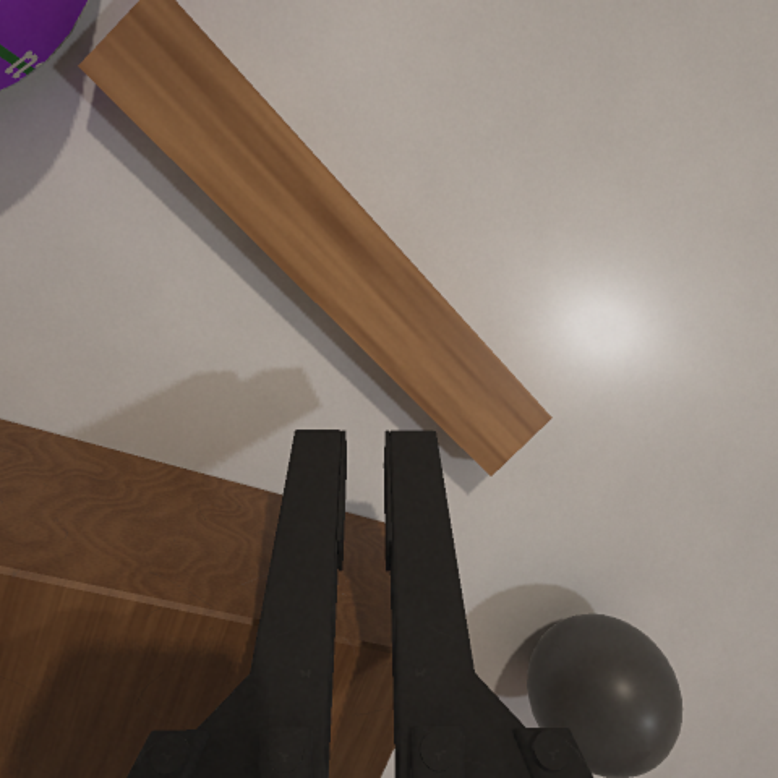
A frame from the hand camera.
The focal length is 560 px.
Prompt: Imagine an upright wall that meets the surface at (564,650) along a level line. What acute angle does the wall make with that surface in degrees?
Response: 0

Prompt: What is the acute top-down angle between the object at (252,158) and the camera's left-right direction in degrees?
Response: 46

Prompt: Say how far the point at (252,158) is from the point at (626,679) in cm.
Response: 16.0

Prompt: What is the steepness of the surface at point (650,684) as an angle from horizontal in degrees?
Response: 48

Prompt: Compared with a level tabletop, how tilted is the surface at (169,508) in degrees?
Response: 90

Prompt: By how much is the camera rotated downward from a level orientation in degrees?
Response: 71

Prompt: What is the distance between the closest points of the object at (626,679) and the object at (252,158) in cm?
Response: 5.5

